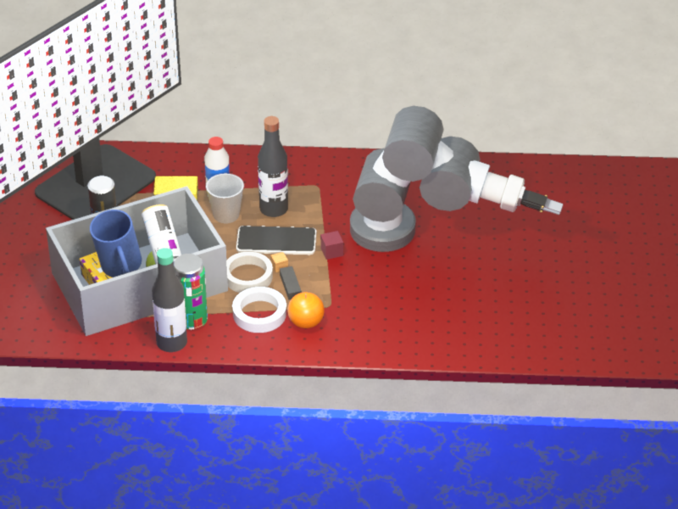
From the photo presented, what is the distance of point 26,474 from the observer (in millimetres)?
3579

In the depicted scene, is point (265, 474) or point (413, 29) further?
point (413, 29)

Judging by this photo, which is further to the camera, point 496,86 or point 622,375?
point 496,86

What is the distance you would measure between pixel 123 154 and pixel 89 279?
1.336 feet

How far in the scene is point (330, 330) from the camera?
3.795m

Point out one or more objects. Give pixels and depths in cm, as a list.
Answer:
- block [290, 282]: 386.8 cm
- jar [192, 288]: 371.5 cm

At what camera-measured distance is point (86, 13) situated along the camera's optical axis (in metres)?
3.831

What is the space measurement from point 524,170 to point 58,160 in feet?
3.230

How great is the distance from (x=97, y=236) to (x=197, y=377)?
3.672ft

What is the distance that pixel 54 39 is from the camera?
12.448 ft

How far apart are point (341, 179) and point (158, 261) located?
2.107ft

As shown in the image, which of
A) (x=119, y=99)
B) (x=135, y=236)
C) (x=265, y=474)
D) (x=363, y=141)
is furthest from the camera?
(x=363, y=141)

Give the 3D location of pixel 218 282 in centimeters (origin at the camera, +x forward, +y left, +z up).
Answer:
(385.0, 23.9, -5.6)

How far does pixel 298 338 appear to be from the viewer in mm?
3777

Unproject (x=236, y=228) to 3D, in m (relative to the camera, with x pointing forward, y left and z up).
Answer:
(4.015, 0.212, 0.053)

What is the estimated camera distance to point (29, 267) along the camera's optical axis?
3.927 meters

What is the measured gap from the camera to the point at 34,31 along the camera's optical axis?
5.951 metres

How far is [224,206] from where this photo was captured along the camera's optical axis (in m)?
3.985
